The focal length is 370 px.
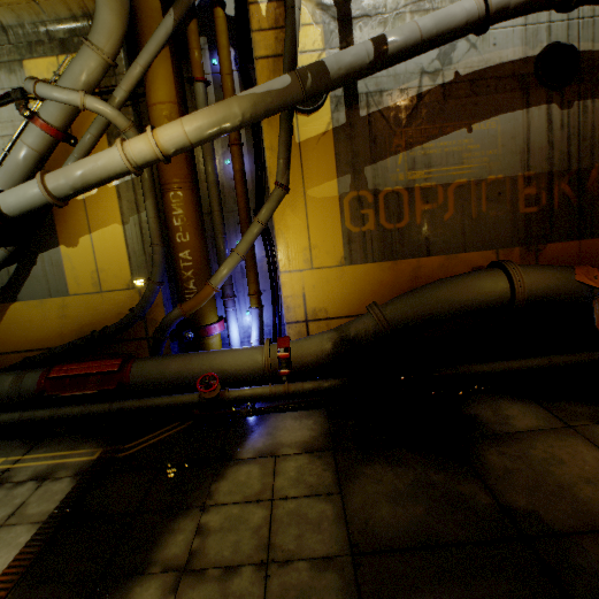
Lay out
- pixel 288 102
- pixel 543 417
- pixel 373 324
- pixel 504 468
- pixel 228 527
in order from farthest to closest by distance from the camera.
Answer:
pixel 373 324 > pixel 288 102 > pixel 543 417 > pixel 504 468 > pixel 228 527

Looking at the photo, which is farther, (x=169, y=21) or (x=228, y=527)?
(x=169, y=21)

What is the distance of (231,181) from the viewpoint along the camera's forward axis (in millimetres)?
7419

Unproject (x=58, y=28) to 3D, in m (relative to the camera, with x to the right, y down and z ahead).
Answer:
(-4.42, -4.98, 6.32)

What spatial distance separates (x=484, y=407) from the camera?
18.0 ft

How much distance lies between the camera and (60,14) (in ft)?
20.2

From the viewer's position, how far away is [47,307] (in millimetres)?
7451

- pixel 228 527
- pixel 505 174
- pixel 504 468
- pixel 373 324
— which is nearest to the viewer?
pixel 228 527

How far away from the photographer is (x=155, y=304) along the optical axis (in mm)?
7473

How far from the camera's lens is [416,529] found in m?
3.59

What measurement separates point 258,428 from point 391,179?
508cm

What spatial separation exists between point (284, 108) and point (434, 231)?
12.2 feet

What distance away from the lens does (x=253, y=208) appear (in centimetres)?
754

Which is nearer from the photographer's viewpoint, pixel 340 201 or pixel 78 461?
pixel 78 461

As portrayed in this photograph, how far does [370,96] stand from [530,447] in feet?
20.2

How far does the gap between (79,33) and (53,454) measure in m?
7.21

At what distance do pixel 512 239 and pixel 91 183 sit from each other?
7.82 metres

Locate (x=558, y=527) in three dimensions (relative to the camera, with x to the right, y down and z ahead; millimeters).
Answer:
(2302, 2011, 3475)

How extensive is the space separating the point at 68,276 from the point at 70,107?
10.5 ft

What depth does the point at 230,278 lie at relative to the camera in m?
7.49

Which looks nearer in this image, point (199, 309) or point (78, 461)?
point (78, 461)

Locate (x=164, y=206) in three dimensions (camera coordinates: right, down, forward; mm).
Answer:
(-2589, -1812, 6910)

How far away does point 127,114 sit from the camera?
6.70 metres
